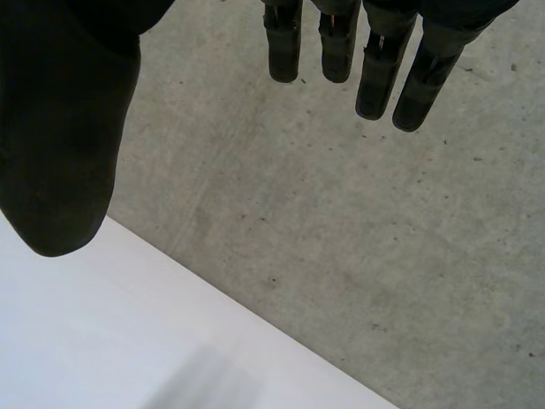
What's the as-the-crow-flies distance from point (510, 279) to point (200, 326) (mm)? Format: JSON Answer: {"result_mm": 517}
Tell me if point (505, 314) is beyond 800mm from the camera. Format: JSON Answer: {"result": false}
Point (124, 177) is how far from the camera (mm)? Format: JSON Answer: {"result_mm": 715}
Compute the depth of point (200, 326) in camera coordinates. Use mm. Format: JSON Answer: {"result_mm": 559}
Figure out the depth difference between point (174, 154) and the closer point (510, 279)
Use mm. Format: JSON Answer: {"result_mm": 109}
